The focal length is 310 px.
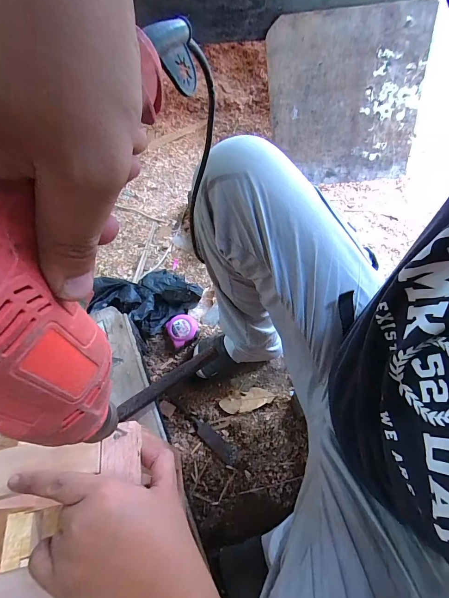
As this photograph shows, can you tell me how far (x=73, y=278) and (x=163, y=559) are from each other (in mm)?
223

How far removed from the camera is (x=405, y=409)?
8.54 inches

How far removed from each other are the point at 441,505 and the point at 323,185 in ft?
3.684

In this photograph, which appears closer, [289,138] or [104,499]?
[104,499]

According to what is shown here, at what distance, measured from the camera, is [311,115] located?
980mm

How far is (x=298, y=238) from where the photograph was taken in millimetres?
390

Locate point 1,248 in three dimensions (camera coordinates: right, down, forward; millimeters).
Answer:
(-78, -18, 117)

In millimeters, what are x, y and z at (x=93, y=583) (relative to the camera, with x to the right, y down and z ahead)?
(-89, 197, 222)

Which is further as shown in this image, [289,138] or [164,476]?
[289,138]

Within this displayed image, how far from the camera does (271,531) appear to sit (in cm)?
59.3

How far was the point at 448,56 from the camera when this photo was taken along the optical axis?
0.989 metres

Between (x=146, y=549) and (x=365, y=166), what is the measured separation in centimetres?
121.8

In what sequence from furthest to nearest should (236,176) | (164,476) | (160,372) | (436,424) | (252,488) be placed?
(160,372)
(252,488)
(236,176)
(164,476)
(436,424)

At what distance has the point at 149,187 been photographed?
1201 millimetres

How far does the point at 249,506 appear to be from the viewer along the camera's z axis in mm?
633

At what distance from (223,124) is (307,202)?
1.051m

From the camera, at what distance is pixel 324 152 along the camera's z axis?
104.9 cm

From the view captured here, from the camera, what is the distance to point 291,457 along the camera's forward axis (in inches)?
25.87

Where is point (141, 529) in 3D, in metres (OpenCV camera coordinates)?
(-0.061, 0.175, 0.240)

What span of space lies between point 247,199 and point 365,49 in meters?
0.894

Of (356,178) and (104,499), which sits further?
(356,178)

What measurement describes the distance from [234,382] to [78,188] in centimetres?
74.1

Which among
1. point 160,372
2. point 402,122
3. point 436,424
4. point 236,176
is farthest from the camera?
point 402,122
